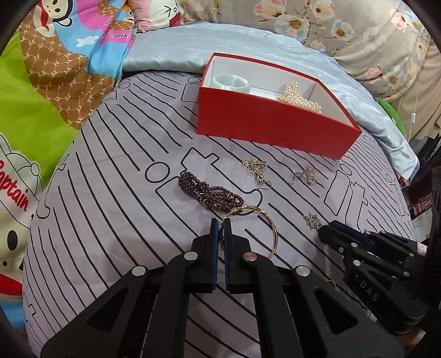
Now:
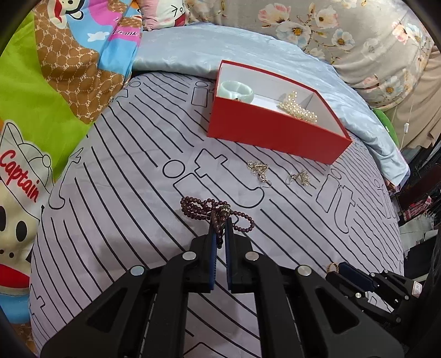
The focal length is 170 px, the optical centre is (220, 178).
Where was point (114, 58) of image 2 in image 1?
[104, 61]
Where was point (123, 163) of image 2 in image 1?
[105, 168]
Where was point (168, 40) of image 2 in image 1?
[161, 39]
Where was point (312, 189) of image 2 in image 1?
[319, 188]
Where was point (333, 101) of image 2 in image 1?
[337, 92]
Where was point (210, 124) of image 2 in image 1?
[200, 119]
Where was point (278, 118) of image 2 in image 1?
[278, 108]
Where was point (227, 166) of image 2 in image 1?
[218, 166]
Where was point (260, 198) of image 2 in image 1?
[257, 202]
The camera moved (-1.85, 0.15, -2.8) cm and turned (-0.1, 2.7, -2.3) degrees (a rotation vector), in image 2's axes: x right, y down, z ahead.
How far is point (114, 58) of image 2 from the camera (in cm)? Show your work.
Match in image 1: (104, 61)
Lens distortion: too large to triangulate
Estimated depth ~ 26.1 cm
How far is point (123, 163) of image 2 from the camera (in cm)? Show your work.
Match in image 1: (105, 168)
Lens distortion: too large to triangulate
Estimated depth ~ 17.7 cm
